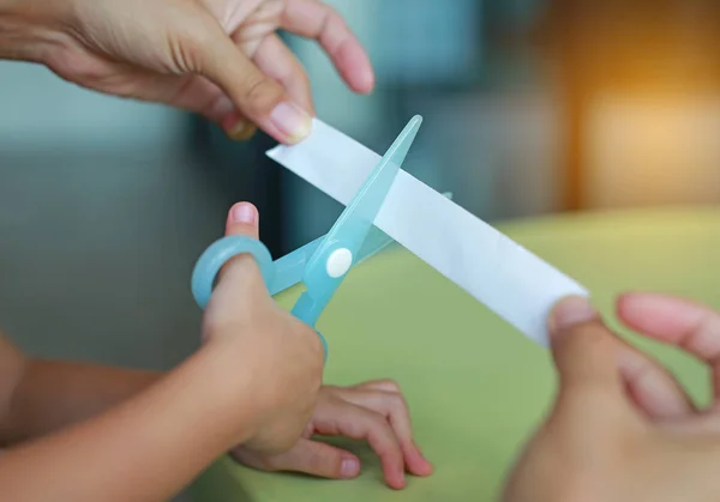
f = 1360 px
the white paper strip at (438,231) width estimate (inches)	1.0
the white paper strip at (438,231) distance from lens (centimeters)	56.8
